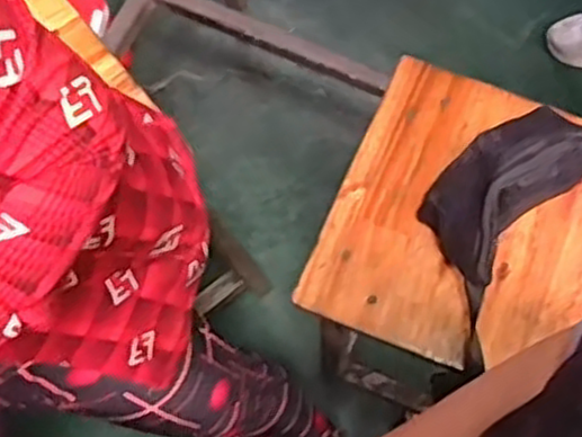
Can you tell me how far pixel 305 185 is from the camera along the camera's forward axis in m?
1.536

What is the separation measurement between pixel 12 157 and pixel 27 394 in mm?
366

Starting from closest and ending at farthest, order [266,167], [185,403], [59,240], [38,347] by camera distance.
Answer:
[59,240], [38,347], [185,403], [266,167]

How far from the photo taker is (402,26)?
1688 mm

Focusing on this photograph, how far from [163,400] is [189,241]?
167 mm

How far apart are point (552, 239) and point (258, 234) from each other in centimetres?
77.0

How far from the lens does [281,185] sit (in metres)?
1.529

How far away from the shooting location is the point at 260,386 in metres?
1.025

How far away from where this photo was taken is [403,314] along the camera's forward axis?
2.560 ft

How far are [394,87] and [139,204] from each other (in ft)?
1.012

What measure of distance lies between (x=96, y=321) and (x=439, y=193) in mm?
324

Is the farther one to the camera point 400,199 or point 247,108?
point 247,108

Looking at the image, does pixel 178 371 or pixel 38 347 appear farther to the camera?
pixel 178 371

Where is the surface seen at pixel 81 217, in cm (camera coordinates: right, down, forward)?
(-12.3, -0.1, 50.4)

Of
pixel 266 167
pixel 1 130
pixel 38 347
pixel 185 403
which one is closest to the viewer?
pixel 1 130

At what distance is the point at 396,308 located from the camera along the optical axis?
78.2 cm

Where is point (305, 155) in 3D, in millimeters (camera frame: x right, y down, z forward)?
(30, -120, 1551)

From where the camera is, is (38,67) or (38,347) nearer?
(38,67)

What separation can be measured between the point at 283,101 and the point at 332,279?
837 millimetres

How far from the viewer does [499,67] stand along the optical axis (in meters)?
1.609

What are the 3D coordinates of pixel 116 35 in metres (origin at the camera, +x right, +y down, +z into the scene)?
(-0.269, -0.288, 1.309)

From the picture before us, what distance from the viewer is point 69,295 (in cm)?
71.0

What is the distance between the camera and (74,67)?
0.496 m
